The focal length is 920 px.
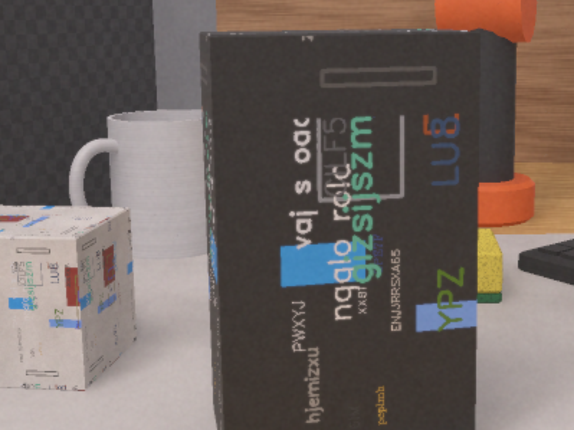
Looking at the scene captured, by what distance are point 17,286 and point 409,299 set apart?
194mm

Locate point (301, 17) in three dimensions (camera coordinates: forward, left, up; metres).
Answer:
(1.080, -0.017, 0.234)

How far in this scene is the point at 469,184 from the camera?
34.8 centimetres

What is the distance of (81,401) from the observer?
0.437 metres

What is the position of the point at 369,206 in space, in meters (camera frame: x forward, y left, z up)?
(0.344, -0.031, 0.003)

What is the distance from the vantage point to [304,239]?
343mm

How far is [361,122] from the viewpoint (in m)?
0.337

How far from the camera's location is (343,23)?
1.072 meters

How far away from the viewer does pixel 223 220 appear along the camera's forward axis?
1.106 ft

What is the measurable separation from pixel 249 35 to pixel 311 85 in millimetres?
29

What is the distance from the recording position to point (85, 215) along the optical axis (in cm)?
48.1

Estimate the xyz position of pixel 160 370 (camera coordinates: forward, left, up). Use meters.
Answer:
(0.471, 0.063, -0.078)

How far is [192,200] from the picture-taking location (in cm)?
67.7

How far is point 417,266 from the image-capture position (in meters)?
0.352
